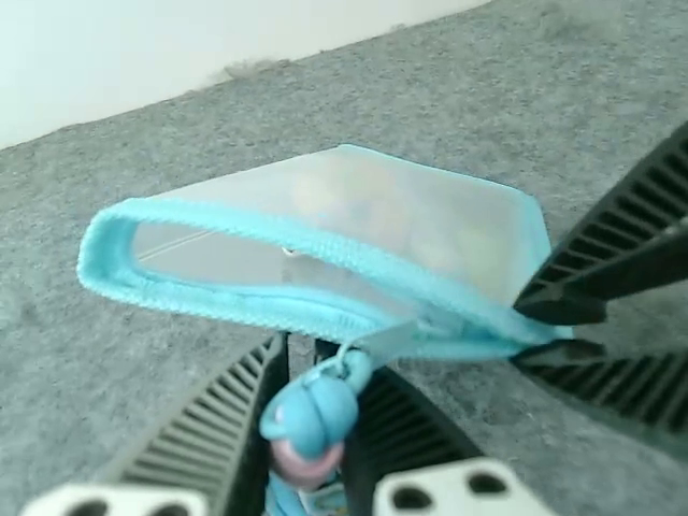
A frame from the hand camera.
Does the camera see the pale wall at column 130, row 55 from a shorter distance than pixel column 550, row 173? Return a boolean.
False

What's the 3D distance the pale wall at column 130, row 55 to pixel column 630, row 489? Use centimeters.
44.3 cm

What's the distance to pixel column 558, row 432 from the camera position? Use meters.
0.199 m

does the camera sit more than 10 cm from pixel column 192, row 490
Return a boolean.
False

